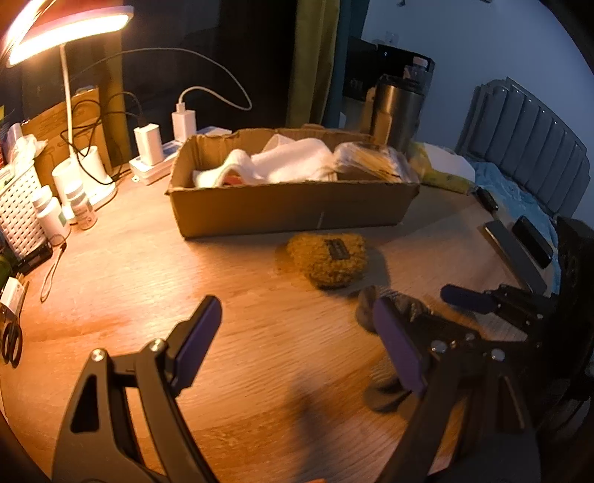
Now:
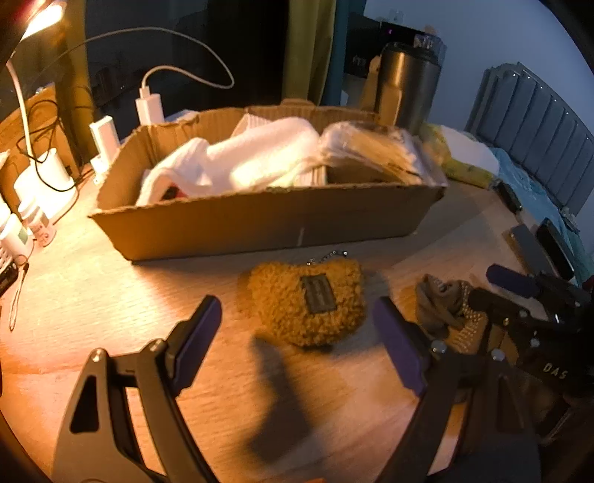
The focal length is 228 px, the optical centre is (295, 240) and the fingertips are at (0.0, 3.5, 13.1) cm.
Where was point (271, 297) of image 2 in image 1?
[306, 251]
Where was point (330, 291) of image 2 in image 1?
[344, 248]
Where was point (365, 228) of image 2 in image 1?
[365, 215]
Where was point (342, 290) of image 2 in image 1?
[352, 247]
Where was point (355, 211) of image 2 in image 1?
[358, 200]
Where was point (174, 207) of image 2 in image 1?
[242, 190]
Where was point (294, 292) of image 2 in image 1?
[322, 247]
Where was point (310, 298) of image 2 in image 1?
[332, 251]
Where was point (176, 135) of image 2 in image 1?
[219, 146]
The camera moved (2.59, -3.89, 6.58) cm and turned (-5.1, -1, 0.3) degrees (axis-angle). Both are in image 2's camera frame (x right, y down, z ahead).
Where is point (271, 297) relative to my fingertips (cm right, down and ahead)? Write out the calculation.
In image 1: (306, 251)
Lens distortion: small
Corrected for the turn = (306, 251) rotated by (5.1, 1, -0.3) degrees = (310, 231)
Disparity in y = 231 - 297 = -66 px
Pixels from centre = 231 - 240 = -9 px
Depth = (focal length * move down - pixels from centre * move ahead) / disparity = (228 * (-3.89) - (-9) * 6.58) / (-66) = (-886.92 - (-59.22)) / (-66) = -827.7 / (-66) = 12.5 cm
Right of the camera = (x - centre x) * depth / focal length = (271 - 295) * 12.5 / 228 = -1.3 cm
Down from the camera = (y - centre y) * depth / focal length = (297 - 240) * 12.5 / 228 = 3.1 cm
From the fingertips = (right, down, depth) - fingertips = (-1.3, 3.1, 12.5) - (0.0, 3.5, 13.1) = (-1.3, -0.4, -0.6) cm
Is that point where the fingertips would close? yes
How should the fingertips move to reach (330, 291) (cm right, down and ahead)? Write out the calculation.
In image 1: (344, 248)
Lens distortion: small
Corrected for the turn = (344, 248) rotated by (5.1, 1, -0.3) degrees = (348, 227)
Disparity in y = 227 - 291 = -64 px
Pixels from centre = 227 - 240 = -13 px
Depth = (focal length * move down - pixels from centre * move ahead) / disparity = (228 * (-3.89) - (-13) * 6.58) / (-64) = (-886.92 - (-85.54)) / (-64) = -801.38 / (-64) = 12.5 cm
Right of the camera = (x - centre x) * depth / focal length = (330 - 295) * 12.5 / 228 = 1.9 cm
Down from the camera = (y - centre y) * depth / focal length = (291 - 240) * 12.5 / 228 = 2.8 cm
From the fingertips = (right, down, depth) - fingertips = (1.9, 2.8, 12.5) - (0.0, 3.5, 13.1) = (1.9, -0.7, -0.6) cm
Is that point where the fingertips would close? yes
